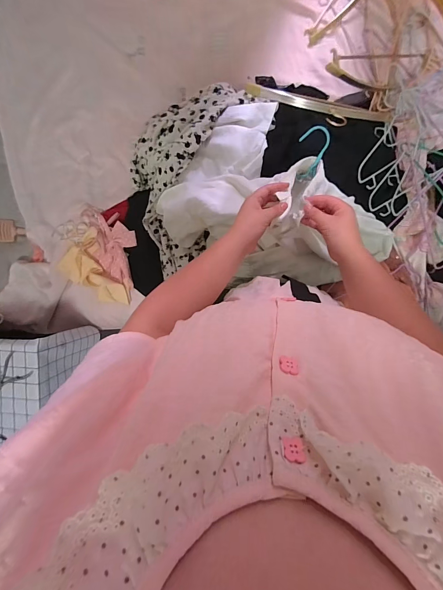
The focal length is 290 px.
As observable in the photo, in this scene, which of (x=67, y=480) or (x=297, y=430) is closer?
(x=67, y=480)

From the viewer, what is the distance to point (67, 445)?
7.30 inches

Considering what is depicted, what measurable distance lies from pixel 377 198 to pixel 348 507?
715 millimetres

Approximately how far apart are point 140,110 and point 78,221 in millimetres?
389

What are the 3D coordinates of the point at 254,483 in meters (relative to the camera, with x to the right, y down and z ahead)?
(0.020, 0.113, 0.173)

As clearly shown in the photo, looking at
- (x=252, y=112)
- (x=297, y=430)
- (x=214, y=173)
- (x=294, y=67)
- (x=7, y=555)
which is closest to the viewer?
(x=7, y=555)

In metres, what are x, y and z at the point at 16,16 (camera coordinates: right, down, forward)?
(-0.592, -0.807, 0.837)

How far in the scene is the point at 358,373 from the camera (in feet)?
0.726

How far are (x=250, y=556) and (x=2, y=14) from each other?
1336mm

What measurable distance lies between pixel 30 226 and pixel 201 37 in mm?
765

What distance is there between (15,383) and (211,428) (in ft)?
2.405

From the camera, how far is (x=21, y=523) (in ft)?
0.499

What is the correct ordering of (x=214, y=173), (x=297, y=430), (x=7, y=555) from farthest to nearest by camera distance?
(x=214, y=173), (x=297, y=430), (x=7, y=555)

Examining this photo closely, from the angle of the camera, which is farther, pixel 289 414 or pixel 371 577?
pixel 289 414

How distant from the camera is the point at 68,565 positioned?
13.7 centimetres

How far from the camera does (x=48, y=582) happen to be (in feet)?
0.427

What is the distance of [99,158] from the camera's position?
915mm

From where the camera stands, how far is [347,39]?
785 mm

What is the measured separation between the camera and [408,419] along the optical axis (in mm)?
195

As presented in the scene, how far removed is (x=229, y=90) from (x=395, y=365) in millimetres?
720

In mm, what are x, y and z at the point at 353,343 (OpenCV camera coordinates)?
(110, 41, 241)

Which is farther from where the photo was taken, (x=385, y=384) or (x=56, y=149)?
(x=56, y=149)

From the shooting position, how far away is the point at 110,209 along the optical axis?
883 millimetres
